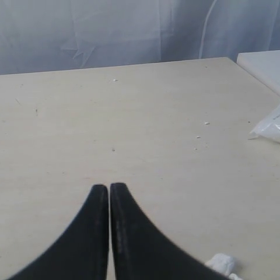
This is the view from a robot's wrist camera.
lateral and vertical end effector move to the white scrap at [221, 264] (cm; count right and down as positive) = [10.2, 13.1]
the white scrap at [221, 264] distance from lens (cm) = 25.9
